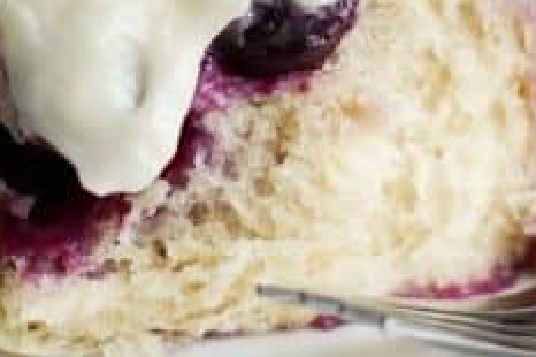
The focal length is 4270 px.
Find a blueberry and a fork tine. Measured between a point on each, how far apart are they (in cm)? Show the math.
Blueberry: at (281, 35), depth ≈ 39.9 cm
Fork tine: at (495, 342), depth ≈ 38.9 cm
Gap across the image ≈ 3.3 cm
Depth gap = 39.9 − 38.9 = 1.0 cm
Total distance = √(gap across the image² + depth gap²) = √(3.3² + 1.0²) = 3.4 cm
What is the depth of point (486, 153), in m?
0.42
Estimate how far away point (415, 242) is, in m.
0.41
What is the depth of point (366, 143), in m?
0.41
